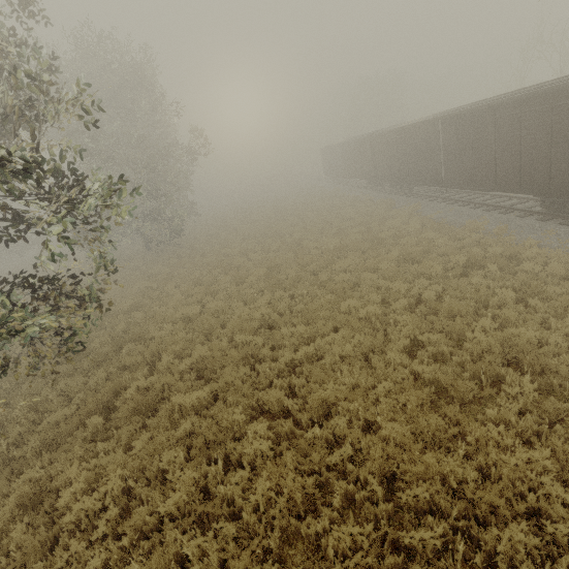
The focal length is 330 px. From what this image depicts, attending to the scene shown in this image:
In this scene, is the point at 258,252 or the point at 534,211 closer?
the point at 534,211

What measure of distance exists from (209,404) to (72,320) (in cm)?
1122

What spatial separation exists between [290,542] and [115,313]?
12.3m

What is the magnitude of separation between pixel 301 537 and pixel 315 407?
233cm

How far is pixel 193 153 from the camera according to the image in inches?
1067

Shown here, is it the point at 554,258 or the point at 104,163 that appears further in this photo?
the point at 104,163

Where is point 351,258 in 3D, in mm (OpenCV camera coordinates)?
(3008, -1197, 15077)

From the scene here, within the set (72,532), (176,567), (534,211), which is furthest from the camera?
(534,211)

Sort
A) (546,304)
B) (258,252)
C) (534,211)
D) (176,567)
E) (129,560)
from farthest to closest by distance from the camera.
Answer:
(258,252) → (534,211) → (546,304) → (129,560) → (176,567)

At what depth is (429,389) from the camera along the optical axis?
7.13 metres

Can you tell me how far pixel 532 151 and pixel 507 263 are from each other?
178 inches

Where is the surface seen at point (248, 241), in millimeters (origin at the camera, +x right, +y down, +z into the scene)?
(-2500, -2996, 22355)

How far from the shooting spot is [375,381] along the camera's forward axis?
7.44 meters

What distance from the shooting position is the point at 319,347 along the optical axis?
9.05 metres

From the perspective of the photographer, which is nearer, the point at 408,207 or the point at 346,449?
the point at 346,449

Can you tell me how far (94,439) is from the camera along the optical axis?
25.5 feet

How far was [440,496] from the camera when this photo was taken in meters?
4.89

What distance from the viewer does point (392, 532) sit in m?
4.60

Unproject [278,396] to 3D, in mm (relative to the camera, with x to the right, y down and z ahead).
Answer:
(-154, 2477, 7504)

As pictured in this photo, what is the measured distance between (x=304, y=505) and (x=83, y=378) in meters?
8.04

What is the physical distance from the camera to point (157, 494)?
5.84 m

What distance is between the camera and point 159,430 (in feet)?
24.0
